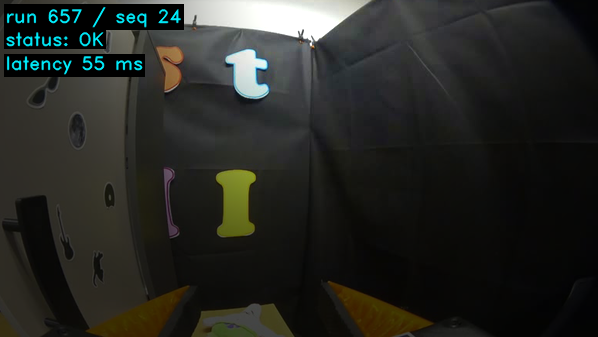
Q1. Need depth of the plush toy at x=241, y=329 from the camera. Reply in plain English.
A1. The plush toy at x=241, y=329 lies at roughly 54.7 centimeters from the camera.

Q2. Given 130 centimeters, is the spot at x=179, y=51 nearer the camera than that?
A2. yes

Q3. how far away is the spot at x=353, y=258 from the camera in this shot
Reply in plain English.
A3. The camera is separated from the spot at x=353, y=258 by 89.4 centimeters.

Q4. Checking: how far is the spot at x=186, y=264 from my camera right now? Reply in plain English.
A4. From the lens, the spot at x=186, y=264 is about 88.7 centimeters away.

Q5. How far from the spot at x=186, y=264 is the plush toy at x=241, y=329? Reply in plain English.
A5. The vector from the plush toy at x=241, y=329 to the spot at x=186, y=264 has a length of 47.1 centimeters.

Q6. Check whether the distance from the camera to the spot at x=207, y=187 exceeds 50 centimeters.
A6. yes

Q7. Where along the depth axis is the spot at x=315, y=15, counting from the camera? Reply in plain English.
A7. The image puts the spot at x=315, y=15 at a depth of 122.5 centimeters.

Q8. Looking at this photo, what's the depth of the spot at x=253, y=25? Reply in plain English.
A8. The spot at x=253, y=25 sits 104.5 centimeters from the camera.

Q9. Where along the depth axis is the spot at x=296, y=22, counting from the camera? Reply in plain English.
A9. The spot at x=296, y=22 appears at a camera distance of 116.2 centimeters.

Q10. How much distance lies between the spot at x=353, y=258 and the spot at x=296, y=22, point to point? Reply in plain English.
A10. Between the spot at x=353, y=258 and the spot at x=296, y=22, the distance is 134.3 centimeters.

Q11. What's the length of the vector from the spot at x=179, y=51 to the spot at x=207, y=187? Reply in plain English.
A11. The straight-line distance between the spot at x=179, y=51 and the spot at x=207, y=187 is 67.1 centimeters.

